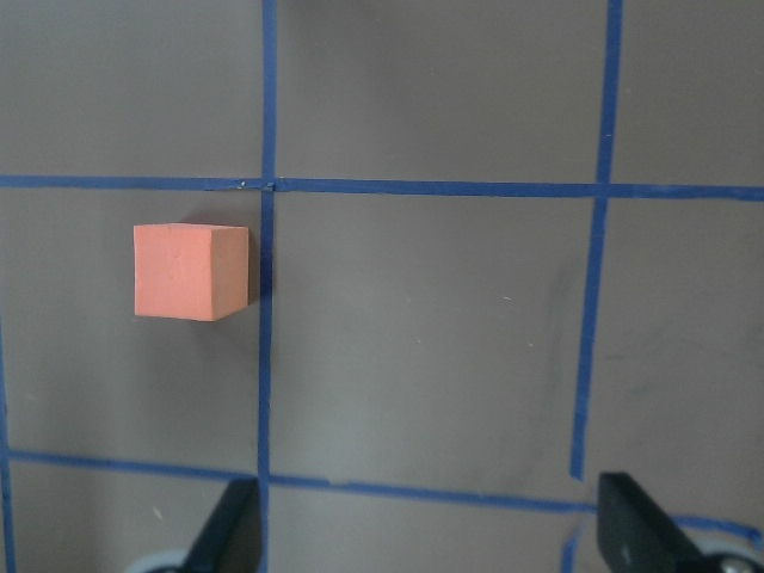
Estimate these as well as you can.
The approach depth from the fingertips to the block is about 21.2 cm.
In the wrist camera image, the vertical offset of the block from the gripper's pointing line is 5.0 cm up.
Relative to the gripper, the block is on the left.
